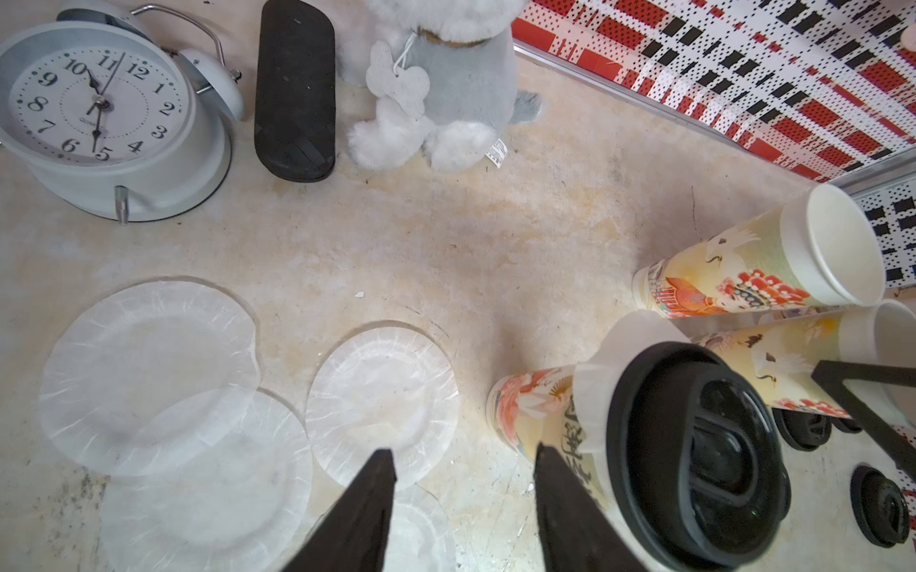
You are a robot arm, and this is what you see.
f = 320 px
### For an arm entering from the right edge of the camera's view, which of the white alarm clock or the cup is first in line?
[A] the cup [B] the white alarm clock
[A] the cup

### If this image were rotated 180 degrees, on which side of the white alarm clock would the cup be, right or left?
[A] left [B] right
[A] left

